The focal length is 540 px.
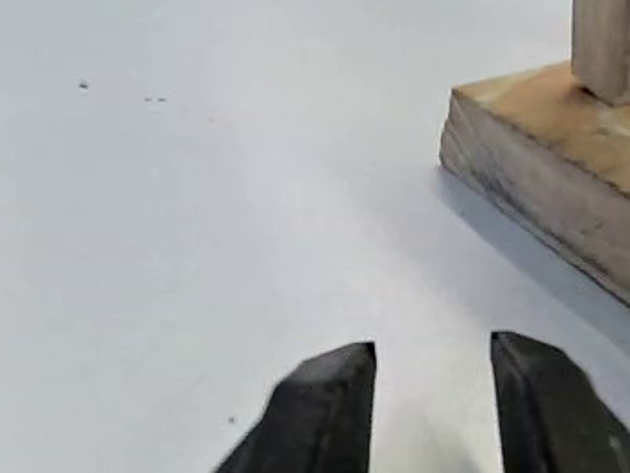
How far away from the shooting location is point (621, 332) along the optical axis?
118mm

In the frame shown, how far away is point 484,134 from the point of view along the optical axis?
157 millimetres

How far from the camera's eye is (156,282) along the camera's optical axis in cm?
14.3

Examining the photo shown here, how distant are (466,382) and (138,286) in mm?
84

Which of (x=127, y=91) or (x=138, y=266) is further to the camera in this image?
(x=127, y=91)

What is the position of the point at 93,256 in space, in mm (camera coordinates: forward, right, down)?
(152, -56, 6)

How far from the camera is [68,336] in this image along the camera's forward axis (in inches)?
5.12

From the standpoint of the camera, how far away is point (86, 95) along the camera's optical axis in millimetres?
224

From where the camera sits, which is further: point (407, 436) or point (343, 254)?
point (343, 254)

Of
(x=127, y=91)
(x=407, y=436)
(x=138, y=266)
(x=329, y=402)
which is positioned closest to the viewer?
(x=329, y=402)

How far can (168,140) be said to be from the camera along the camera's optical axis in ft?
0.65

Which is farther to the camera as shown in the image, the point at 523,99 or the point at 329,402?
the point at 523,99

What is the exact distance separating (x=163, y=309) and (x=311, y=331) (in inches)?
1.42

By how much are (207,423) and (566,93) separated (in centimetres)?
13.3

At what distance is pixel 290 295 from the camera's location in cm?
13.6

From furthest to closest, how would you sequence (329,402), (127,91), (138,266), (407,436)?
(127,91), (138,266), (407,436), (329,402)

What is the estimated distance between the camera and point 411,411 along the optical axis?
0.346 feet

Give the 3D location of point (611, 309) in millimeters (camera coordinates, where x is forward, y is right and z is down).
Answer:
(125, 74, 17)

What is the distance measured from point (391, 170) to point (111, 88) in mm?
113

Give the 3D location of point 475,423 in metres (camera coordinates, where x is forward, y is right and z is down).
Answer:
(0.102, 0.032, 0.038)

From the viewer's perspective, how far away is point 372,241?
15.2 centimetres

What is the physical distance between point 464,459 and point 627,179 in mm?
76

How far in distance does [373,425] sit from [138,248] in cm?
8.3
